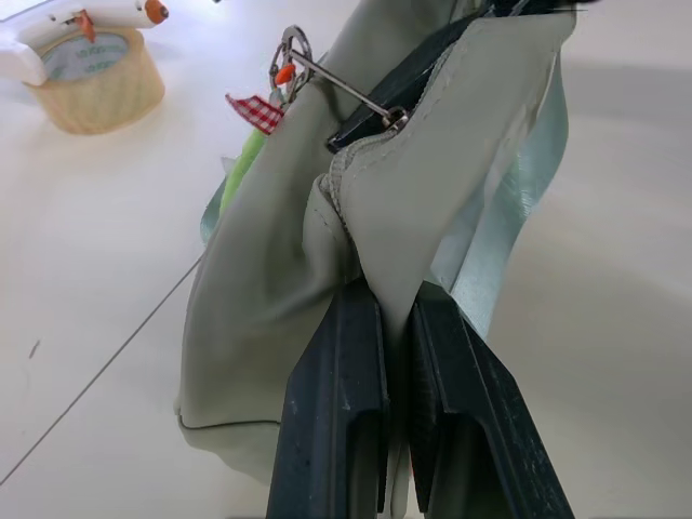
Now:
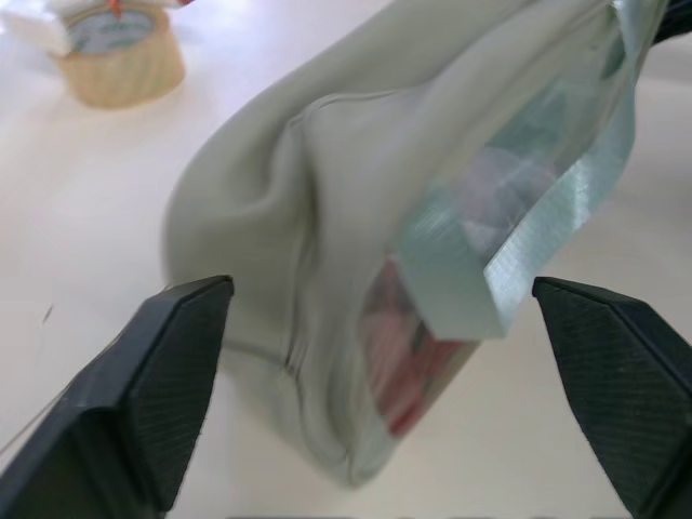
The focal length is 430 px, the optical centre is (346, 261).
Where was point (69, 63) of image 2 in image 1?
[46, 91]
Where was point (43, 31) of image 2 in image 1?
[16, 62]
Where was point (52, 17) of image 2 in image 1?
[24, 48]
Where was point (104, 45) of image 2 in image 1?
[79, 71]
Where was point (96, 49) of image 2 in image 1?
[71, 75]
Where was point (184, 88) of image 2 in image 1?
[163, 106]
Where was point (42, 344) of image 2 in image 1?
[31, 381]
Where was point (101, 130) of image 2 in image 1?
[82, 156]
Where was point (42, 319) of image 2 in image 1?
[30, 355]
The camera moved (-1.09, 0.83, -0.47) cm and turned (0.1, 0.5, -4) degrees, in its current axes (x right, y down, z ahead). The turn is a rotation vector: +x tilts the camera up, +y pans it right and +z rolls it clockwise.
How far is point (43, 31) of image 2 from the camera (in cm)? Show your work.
Same point in image 1: (16, 62)
Lens distortion: small
Without the rotation = (16, 62) rotated by (-0.1, -0.5, 4) degrees = (25, 39)
Disparity in x = 25 − 43 = -18 px
Pixels from centre = 25 − 346 = -321 px
Depth = (focal length × move right − pixels from centre × move ahead) ÷ disparity = (430 × (-1.09) − (-321) × (-0.47)) ÷ (-18) = (-468.7 − 150.87) ÷ (-18) = -619.57 ÷ (-18) = 34.4 cm
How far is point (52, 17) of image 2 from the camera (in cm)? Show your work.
Same point in image 1: (24, 48)
Lens distortion: small
Without the rotation = (24, 48) rotated by (-0.1, -0.5, 4) degrees = (34, 25)
Disparity in x = 34 − 52 = -18 px
Pixels from centre = 34 − 346 = -312 px
Depth = (focal length × move right − pixels from centre × move ahead) ÷ disparity = (430 × (-1.09) − (-312) × (-0.47)) ÷ (-18) = (-468.7 − 146.64) ÷ (-18) = -615.34 ÷ (-18) = 34.2 cm
